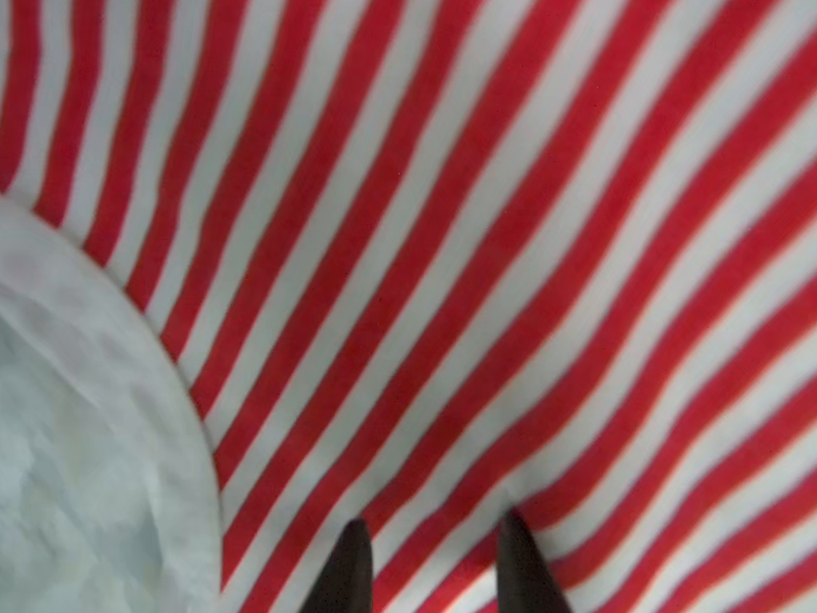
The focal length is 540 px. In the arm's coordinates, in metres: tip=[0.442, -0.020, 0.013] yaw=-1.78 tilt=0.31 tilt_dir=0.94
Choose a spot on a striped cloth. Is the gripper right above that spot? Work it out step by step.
Striped cloth: at (610, 118)
Going straight down, the gripper lands at: (427, 529)
Offset right in the picture ~ 0.023 m
Offset up in the picture ~ 0.069 m
Picture right, in the arm's axes = (cos(yaw), sin(yaw)) = (cos(-1.78), sin(-1.78)) = (-0.208, -0.978)
Picture up, in the arm's axes = (-sin(yaw), cos(yaw)) = (0.978, -0.208)
Move = offset right * picture right + offset up * picture up = 0.023 * (-0.208, -0.978) + 0.069 * (0.978, -0.208) = (0.063, -0.037) m
Goal = tip + move = (0.442, -0.020) + (0.063, -0.037) = (0.505, -0.057) m
Distance to move = sqrt(0.063**2 + (-0.037)**2) = 0.073 m
Lined up (within 0.02 m)? 0.073 >= 0.02, so no
